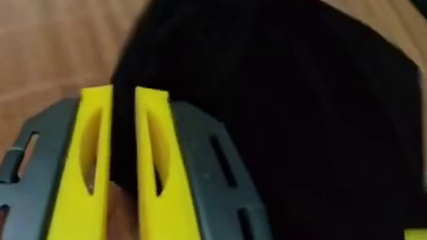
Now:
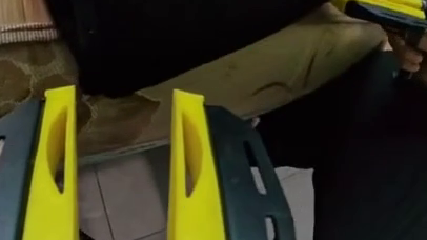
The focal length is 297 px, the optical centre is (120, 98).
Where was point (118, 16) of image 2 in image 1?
out of view
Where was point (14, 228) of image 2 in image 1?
on the gripper
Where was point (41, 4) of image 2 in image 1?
out of view
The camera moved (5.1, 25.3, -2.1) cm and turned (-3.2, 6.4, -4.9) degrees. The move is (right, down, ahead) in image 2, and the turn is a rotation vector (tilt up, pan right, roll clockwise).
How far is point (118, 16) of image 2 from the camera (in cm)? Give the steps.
Same point in image 1: out of view, so can't triangulate
Depth by eye ≈ 22.6 cm
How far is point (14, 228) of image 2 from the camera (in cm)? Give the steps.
Same point in image 1: it moves with the camera, so can't triangulate
Depth by eye ≈ 6.9 cm
